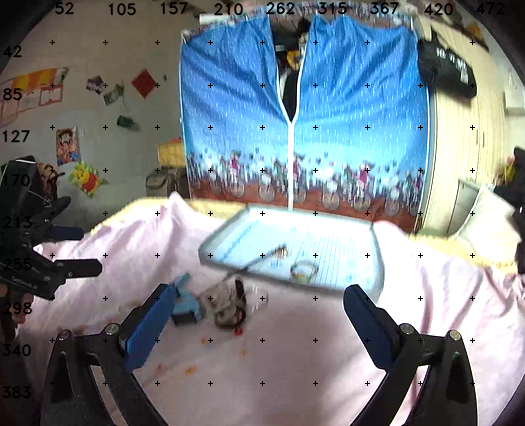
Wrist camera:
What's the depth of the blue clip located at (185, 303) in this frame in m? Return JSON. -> {"answer_m": 0.28}
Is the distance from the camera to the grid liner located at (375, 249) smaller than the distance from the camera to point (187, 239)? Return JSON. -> {"answer": true}
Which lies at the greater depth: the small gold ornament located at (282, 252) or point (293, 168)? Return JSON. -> {"answer": "point (293, 168)"}
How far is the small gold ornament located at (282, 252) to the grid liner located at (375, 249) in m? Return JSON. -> {"answer_m": 0.21}
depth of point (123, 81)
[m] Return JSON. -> {"answer_m": 1.45}
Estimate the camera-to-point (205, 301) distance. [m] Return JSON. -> {"answer_m": 0.31}
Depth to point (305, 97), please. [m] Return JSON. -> {"answer_m": 0.88}
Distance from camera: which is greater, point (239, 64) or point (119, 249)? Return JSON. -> {"answer": "point (239, 64)"}
